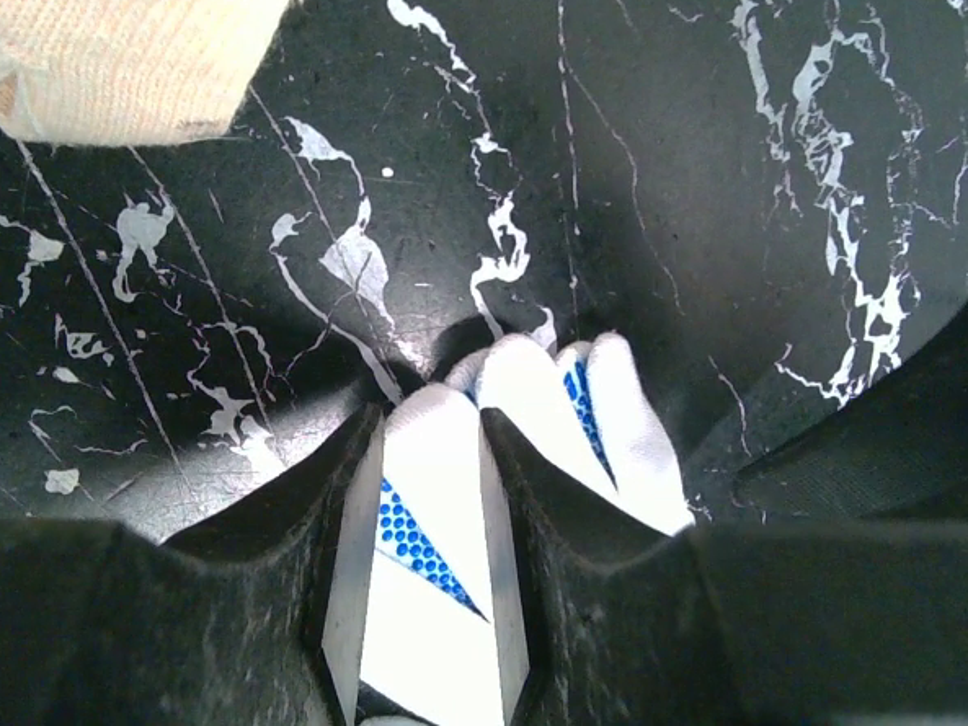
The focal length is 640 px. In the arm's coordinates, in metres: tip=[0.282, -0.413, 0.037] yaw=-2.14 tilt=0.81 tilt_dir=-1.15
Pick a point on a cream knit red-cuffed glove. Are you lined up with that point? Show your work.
Cream knit red-cuffed glove: pixel (84, 41)
Where the gripper would land if it went straight down: (410, 408)
Error right in the image: about -0.064 m
Error up in the image: about 0.073 m
Image right, in the arm's axes = (cos(yaw), sin(yaw)) = (cos(-2.14), sin(-2.14)) = (-0.539, -0.842)
Image up, in the arm's axes = (-sin(yaw), cos(yaw)) = (0.842, -0.539)
Move = error right * image right + error up * image up = -0.064 * (-0.539, -0.842) + 0.073 * (0.842, -0.539) = (0.096, 0.015) m
Target = tip + move = (0.282, -0.413) + (0.096, 0.015) = (0.378, -0.398) m
Distance to move = sqrt(0.096^2 + 0.015^2) = 0.097 m
Lined up (within 0.02 m)? 0.097 >= 0.02, so no
